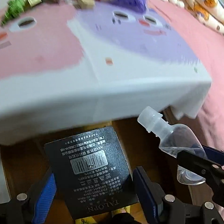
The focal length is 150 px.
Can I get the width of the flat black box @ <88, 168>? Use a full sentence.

The flat black box @ <88, 168> measures 57 millimetres across.

